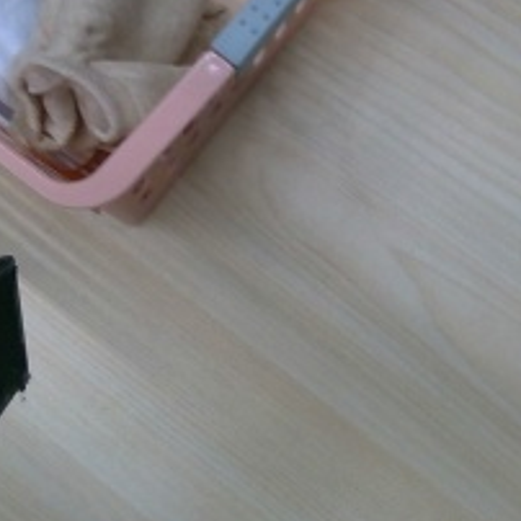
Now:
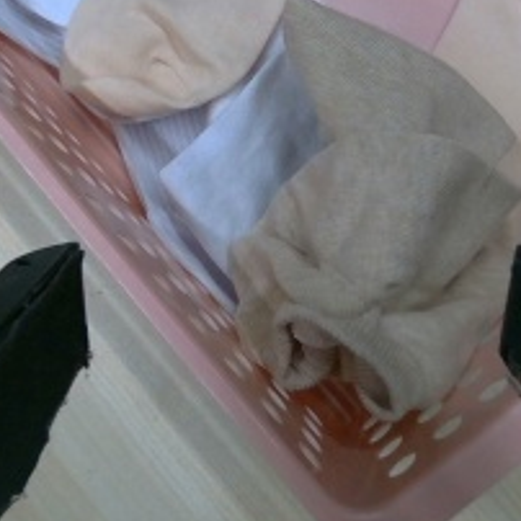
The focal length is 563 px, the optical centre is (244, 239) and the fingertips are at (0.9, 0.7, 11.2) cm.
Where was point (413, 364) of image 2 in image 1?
[121, 89]
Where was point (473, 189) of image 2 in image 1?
out of view
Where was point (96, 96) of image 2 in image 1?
out of view
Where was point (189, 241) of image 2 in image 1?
out of view
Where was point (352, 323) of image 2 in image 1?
[66, 61]
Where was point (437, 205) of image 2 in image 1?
out of view
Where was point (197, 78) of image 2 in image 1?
out of view
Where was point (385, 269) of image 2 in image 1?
[80, 14]
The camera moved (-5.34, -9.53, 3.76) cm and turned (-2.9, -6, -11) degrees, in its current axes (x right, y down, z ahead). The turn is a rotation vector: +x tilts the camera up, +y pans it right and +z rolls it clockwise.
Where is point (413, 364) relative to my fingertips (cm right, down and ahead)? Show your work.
Match in image 1: (121, 89)
Lens distortion: small
Corrected for the turn = (121, 89) rotated by (2.9, 6, 11) degrees = (213, 45)
Disparity in y = 45 - 364 = -319 px
Pixels from centre = 45 - 239 = -194 px
Depth = (focal length * move down - pixels from centre * move ahead) / disparity = (563 * (-9.53) - (-194) * 3.76) / (-319) = (-5365.39 - (-729.44)) / (-319) = -4635.95 / (-319) = 14.5 cm
Right of the camera = (x - centre x) * depth / focal length = (413 - 244) * 14.5 / 563 = 4.4 cm
Down from the camera = (y - centre y) * depth / focal length = (364 - 239) * 14.5 / 563 = 3.2 cm
From the fingertips = (right, down, depth) - fingertips = (4.4, 3.2, 14.5) - (0.9, 0.7, 11.2) = (3.5, 2.5, 3.3) cm
Between the fingers? no
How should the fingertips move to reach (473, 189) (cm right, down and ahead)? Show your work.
Match in image 1: out of view, so can't triangulate
Estimated depth ~ 16.5 cm
Right of the camera = (x - centre x) * depth / focal length = (473 - 244) * 16.5 / 563 = 6.7 cm
Down from the camera = (y - centre y) * depth / focal length = (189 - 239) * 16.5 / 563 = -1.5 cm
From the fingertips = (right, down, depth) - fingertips = (6.7, -1.5, 16.5) - (0.9, 0.7, 11.2) = (5.8, -2.2, 5.3) cm
Between the fingers? no
